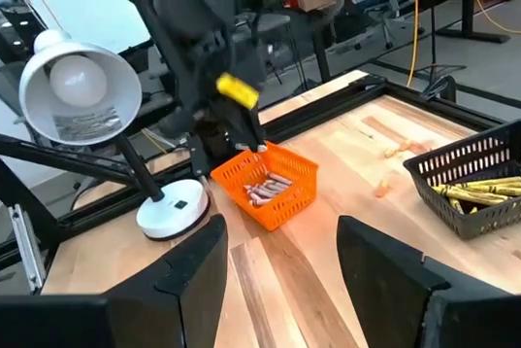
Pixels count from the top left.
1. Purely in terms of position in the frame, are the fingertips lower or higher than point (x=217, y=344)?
higher
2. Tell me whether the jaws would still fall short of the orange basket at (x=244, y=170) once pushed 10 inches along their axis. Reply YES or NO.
YES
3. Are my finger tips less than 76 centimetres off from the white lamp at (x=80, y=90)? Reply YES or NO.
YES
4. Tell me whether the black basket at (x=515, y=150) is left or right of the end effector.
right
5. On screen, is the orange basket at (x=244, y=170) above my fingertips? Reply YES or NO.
YES
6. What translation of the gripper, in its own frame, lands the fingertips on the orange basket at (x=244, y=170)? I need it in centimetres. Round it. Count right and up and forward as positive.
-3, -13, 41
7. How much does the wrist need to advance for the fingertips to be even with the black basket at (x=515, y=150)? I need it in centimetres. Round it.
28
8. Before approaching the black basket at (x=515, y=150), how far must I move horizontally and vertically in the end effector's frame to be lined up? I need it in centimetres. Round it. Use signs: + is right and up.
31, -5
